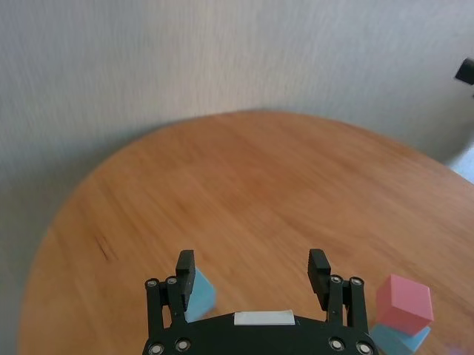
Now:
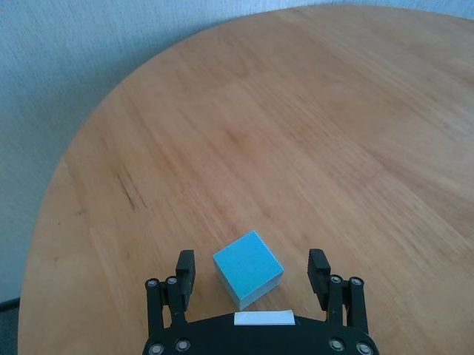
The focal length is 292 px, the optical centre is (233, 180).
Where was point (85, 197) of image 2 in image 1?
[69, 254]
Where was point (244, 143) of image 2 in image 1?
[190, 211]
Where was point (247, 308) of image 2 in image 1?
hidden
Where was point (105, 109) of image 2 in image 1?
[83, 189]
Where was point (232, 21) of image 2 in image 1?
[181, 122]
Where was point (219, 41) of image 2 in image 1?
[172, 137]
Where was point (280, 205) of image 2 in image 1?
[215, 252]
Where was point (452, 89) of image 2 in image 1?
[332, 170]
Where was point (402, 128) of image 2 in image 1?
[299, 196]
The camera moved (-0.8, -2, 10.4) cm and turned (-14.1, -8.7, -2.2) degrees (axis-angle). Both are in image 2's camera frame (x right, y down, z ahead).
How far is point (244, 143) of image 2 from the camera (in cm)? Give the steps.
Match in image 1: (190, 211)
Lens distortion: small
Corrected for the turn = (190, 211) rotated by (14.1, 8.7, 2.2) degrees = (235, 138)
Shift in x = 235 − 244 = -9 px, too small to triangulate
Estimated depth ≈ 26.0 cm
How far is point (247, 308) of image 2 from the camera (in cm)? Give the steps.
Match in image 1: hidden, so can't triangulate
Estimated depth ≈ 18.0 cm
